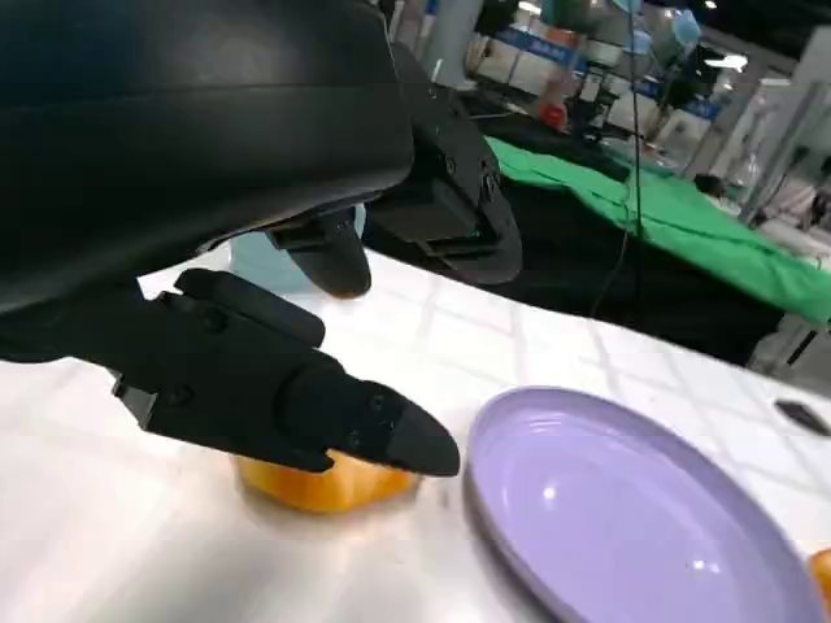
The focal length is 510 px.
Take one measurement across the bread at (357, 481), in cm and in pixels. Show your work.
Actual size ~ 9.3 cm
Edges: (246, 487), (420, 478)
Size in the image = sqrt((420 - 246)**2 + (487 - 478)**2) = 174 px
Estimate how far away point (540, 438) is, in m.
0.345
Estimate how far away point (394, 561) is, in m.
0.237
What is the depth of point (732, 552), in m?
0.302
